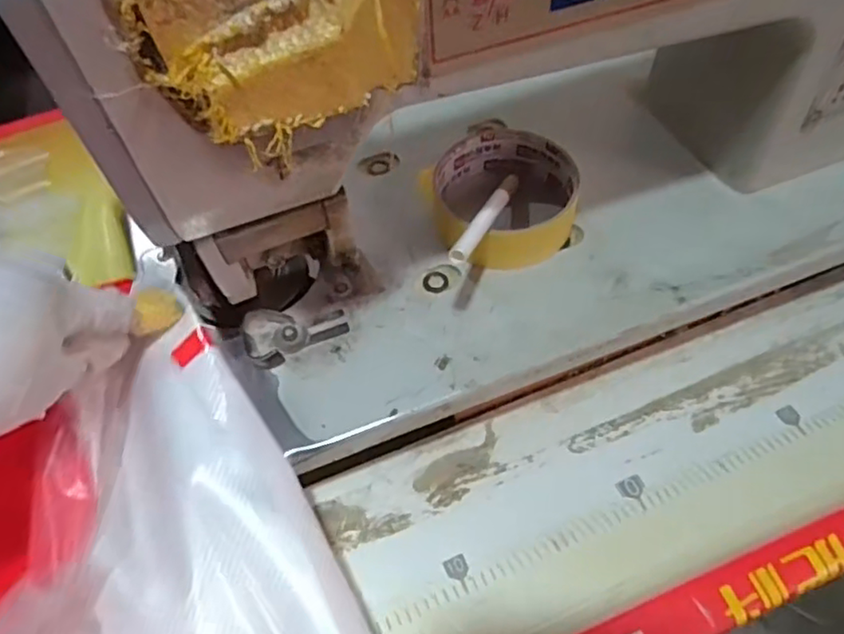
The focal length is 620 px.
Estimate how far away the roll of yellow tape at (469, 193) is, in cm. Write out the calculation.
Edges: (420, 183), (580, 183)
Physical span ~ 9.1 cm
Span in the image = 580 - 420 = 160 px
Depth = focal length * physical span / span in the image = 620 * 9.1 / 160 = 35.3 cm
